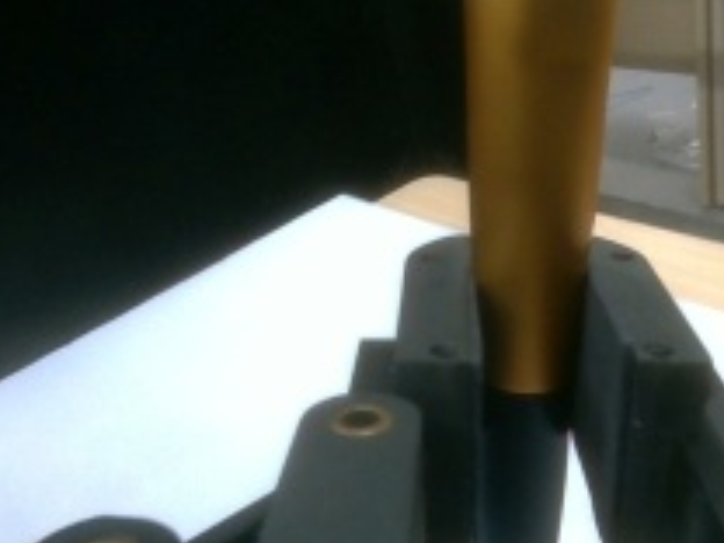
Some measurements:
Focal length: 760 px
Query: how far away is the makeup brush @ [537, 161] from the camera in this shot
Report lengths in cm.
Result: About 8.2 cm from the camera.
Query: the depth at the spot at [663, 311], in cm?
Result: Looks like 8.1 cm.
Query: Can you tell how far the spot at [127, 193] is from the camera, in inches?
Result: Close to 45.8 in.
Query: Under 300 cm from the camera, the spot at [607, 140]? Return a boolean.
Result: True
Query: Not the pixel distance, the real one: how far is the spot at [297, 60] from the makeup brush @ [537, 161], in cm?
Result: They're about 127.9 cm apart.
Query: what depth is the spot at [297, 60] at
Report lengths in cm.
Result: 130.6 cm or so.
